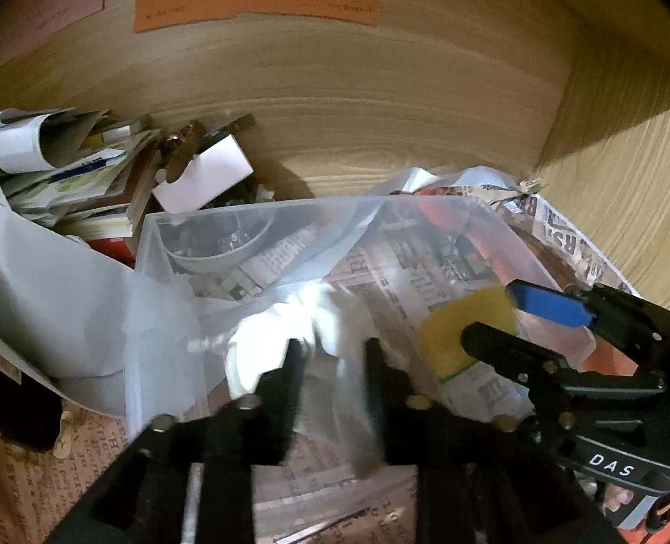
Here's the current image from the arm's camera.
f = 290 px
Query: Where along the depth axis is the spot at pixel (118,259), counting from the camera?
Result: Roughly 16.1cm.
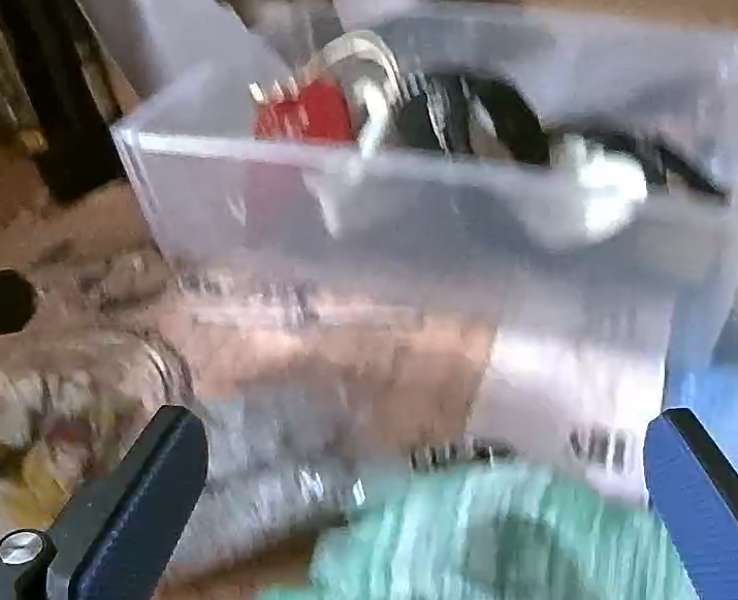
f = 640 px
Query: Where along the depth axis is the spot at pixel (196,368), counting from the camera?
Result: Roughly 25.8cm.
